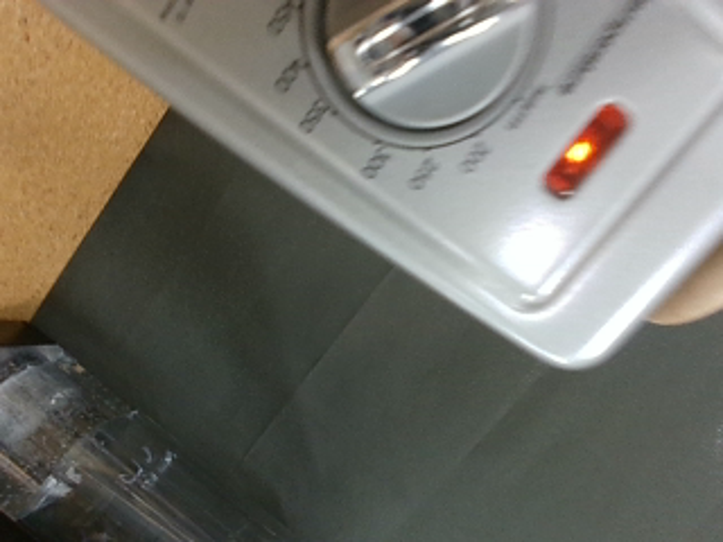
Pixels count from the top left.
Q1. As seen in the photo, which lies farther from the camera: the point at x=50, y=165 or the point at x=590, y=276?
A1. point at x=50, y=165

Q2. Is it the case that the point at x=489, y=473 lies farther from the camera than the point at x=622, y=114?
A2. Yes.

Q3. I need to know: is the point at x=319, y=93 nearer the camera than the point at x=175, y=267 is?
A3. Yes.

